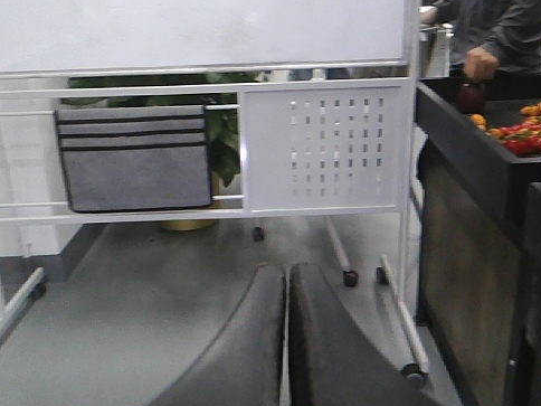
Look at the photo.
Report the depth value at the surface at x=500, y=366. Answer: 3.6 ft.
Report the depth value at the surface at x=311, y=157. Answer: 5.0 ft.
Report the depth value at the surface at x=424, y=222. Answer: 5.3 ft.
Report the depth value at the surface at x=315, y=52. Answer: 4.7 ft.
